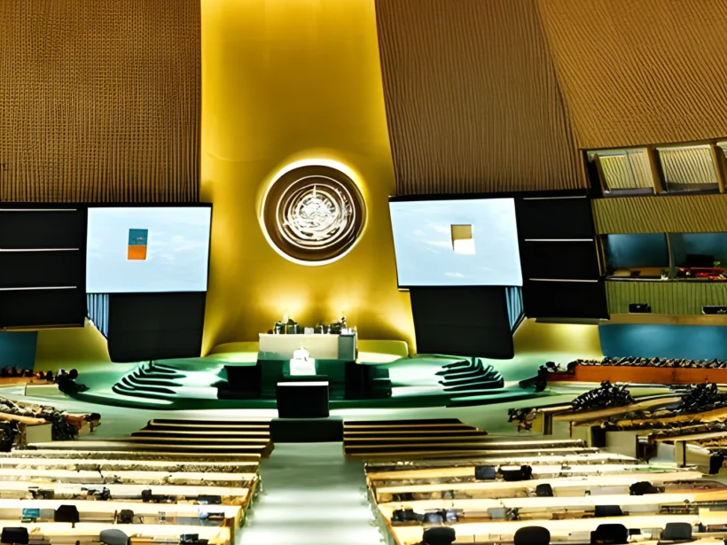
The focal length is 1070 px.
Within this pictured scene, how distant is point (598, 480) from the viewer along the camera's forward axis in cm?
1357

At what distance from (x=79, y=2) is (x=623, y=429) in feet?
56.3

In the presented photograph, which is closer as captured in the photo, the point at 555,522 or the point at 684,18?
the point at 555,522

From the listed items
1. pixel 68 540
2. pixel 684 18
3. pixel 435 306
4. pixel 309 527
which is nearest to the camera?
pixel 68 540

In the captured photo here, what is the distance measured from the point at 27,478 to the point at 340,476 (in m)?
4.87

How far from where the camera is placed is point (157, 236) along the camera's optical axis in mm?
28105

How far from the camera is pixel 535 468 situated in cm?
1460

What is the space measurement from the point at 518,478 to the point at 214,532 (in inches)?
184

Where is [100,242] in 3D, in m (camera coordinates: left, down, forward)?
(6.94, -0.79, 27.71)

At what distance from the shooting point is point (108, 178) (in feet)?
91.6

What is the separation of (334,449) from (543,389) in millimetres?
8333

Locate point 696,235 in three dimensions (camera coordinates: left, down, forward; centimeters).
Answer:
(-850, -94, 2846)

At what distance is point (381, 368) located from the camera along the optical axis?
2489cm

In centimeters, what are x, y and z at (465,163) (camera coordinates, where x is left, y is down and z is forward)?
(-263, -284, 2841)

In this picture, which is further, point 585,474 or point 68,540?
point 585,474

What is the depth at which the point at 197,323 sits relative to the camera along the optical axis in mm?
29344

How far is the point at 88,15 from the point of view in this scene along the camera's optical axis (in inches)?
1057

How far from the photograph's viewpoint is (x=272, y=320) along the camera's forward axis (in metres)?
31.3

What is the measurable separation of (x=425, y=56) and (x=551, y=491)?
16992mm

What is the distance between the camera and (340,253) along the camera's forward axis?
31.2 m

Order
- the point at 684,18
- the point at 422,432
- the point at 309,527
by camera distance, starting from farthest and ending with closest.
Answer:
1. the point at 684,18
2. the point at 422,432
3. the point at 309,527

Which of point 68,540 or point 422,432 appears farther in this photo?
point 422,432

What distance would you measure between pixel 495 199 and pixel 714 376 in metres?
6.87
